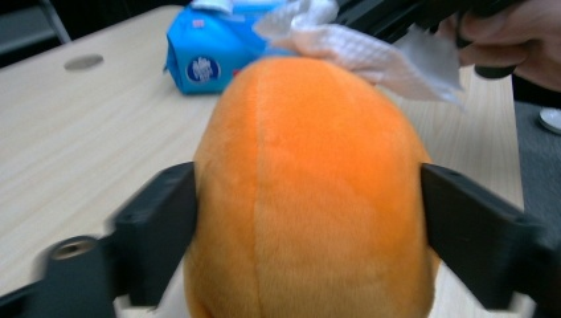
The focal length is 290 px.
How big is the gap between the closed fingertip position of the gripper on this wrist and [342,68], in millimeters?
48

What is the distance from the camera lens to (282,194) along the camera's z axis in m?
0.086

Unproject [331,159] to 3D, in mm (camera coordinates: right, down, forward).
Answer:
(14, 0, 81)

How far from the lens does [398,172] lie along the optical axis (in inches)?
3.42

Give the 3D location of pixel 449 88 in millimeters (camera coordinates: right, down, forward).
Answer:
(88, -37, 148)

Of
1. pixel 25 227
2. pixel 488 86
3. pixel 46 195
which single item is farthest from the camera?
pixel 488 86

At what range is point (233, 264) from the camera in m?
0.075

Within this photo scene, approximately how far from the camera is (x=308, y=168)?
7.9 cm

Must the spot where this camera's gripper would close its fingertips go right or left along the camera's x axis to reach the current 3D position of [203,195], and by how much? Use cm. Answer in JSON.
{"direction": "left", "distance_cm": 3.3}

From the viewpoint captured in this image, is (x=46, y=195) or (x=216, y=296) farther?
(x=46, y=195)

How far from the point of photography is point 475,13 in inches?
4.86

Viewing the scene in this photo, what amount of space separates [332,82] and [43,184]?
0.837ft

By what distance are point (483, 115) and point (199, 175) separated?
30.4 centimetres

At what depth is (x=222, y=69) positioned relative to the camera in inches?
11.79

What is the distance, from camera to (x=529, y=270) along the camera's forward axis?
0.205 ft

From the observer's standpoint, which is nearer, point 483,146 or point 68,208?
point 68,208

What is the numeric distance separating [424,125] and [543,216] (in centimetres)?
99.0

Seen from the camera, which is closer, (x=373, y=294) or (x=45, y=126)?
(x=373, y=294)

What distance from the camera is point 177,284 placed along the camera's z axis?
171 mm

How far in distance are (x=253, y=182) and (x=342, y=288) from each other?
0.039 m

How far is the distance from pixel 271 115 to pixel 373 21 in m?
0.071

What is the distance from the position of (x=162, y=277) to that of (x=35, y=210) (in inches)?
8.50

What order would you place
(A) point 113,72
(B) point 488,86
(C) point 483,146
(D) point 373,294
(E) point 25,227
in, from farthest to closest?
1. (A) point 113,72
2. (B) point 488,86
3. (C) point 483,146
4. (E) point 25,227
5. (D) point 373,294

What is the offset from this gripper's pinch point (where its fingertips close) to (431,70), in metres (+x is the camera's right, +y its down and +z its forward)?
(0.067, -0.052, 0.030)

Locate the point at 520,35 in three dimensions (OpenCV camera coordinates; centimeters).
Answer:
(11.4, -5.9, 13.5)

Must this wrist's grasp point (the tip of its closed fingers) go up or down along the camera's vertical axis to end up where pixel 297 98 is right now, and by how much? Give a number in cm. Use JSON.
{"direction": "up", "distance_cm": 2.6}

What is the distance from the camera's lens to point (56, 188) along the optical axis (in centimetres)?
23.0
